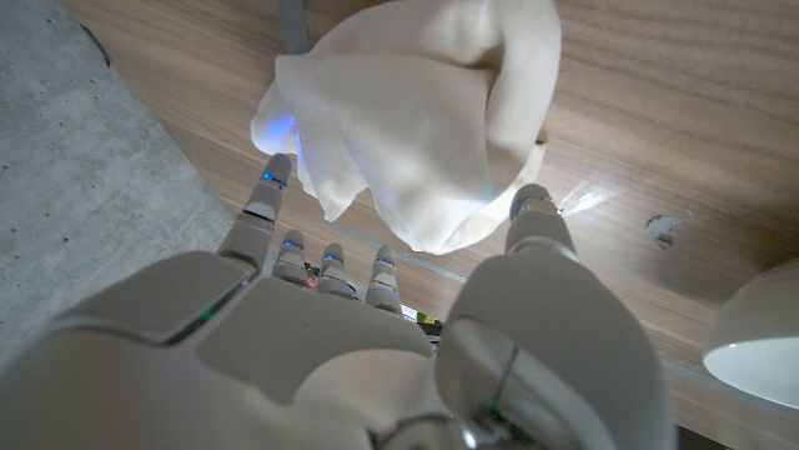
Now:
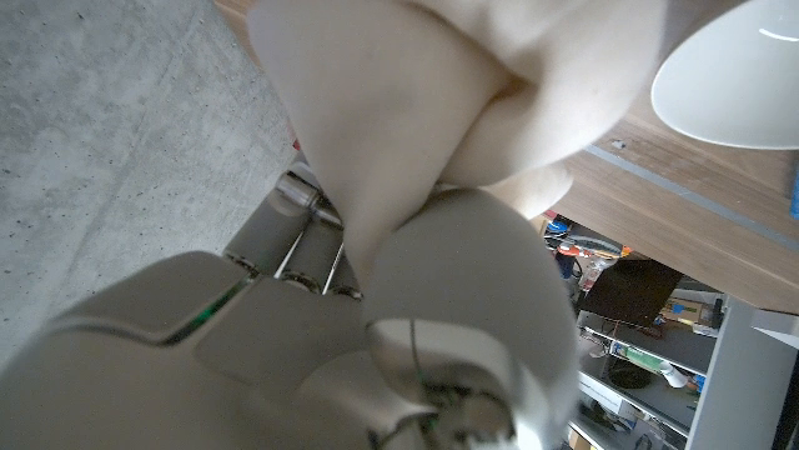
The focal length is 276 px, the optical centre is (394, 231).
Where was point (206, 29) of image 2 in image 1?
[204, 217]
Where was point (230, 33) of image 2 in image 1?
[228, 214]
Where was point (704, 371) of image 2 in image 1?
out of view
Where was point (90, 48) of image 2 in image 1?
[66, 265]
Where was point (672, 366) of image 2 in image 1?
out of view
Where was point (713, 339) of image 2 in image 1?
out of view
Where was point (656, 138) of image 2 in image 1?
[681, 343]
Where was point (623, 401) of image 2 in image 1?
out of view
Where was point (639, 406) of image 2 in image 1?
out of view
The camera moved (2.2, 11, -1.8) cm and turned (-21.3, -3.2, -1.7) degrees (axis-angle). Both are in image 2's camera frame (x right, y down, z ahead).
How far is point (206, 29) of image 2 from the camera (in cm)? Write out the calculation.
In image 1: (204, 217)
Lens distortion: small, but non-square pixels can throw off triangulation
Estimated depth ≈ 47.0 cm
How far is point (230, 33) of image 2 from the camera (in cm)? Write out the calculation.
In image 1: (228, 214)
Lens distortion: small, but non-square pixels can throw off triangulation
Estimated depth ≈ 52.1 cm
